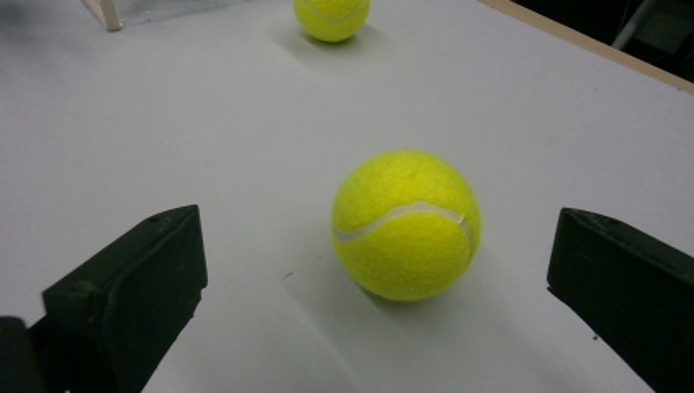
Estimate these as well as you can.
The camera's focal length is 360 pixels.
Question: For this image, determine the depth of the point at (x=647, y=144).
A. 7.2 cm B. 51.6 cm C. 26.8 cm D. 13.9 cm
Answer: C. 26.8 cm

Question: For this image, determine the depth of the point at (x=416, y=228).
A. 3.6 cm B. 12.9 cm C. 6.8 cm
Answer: B. 12.9 cm

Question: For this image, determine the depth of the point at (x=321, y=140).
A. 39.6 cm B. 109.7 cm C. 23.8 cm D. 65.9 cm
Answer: C. 23.8 cm

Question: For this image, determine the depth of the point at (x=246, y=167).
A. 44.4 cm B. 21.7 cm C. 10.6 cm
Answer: B. 21.7 cm

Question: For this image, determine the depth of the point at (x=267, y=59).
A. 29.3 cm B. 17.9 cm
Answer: A. 29.3 cm

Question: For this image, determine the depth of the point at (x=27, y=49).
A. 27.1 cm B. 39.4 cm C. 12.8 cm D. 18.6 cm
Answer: A. 27.1 cm

